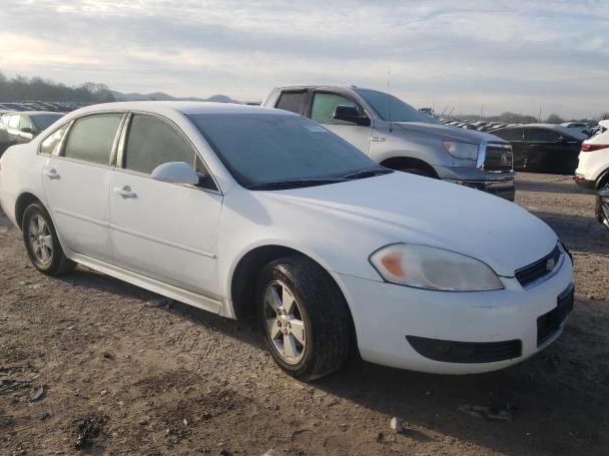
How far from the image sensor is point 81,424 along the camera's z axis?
110 inches

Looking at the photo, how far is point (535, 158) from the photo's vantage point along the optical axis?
14334 millimetres

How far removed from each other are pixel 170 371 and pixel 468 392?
175cm

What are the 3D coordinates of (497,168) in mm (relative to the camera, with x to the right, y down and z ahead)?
(2558, -793, 7383)

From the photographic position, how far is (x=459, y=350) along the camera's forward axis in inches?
108

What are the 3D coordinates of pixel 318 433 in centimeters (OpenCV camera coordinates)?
(7, 101, 275)

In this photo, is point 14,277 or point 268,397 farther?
point 14,277

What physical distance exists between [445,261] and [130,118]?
8.91ft

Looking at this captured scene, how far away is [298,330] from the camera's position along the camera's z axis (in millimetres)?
3135

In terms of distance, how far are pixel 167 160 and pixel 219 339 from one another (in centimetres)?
129

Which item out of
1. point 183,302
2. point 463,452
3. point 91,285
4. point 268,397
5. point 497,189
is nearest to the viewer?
point 463,452

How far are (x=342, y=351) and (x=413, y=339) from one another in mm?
416

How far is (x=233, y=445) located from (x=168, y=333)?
1.44 metres

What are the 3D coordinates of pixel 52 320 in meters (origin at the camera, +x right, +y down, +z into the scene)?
(-1.87, 0.69, 4.14)

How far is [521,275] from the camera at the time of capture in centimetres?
287

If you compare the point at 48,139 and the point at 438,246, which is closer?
the point at 438,246

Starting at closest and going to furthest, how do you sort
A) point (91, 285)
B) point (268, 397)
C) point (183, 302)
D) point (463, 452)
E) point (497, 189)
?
point (463, 452)
point (268, 397)
point (183, 302)
point (91, 285)
point (497, 189)

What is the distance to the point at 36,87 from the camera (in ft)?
255

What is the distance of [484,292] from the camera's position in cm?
272

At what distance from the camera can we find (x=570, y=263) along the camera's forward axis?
343cm

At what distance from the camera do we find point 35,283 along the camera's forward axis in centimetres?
498

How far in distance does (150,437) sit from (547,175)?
1417cm

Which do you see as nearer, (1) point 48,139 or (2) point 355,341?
(2) point 355,341
